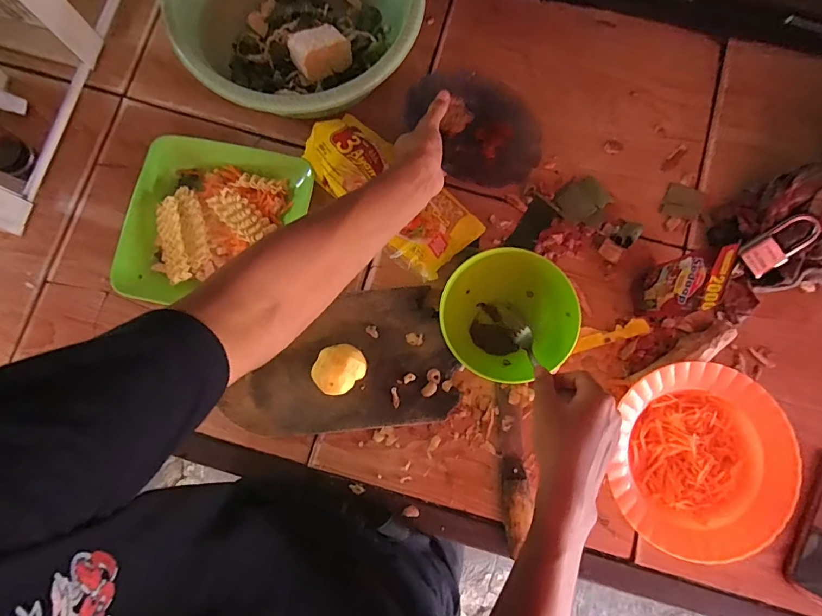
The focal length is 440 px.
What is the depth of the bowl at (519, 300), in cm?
51.8
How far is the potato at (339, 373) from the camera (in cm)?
51.6
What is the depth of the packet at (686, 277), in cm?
51.6
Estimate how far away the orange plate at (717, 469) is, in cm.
51.1
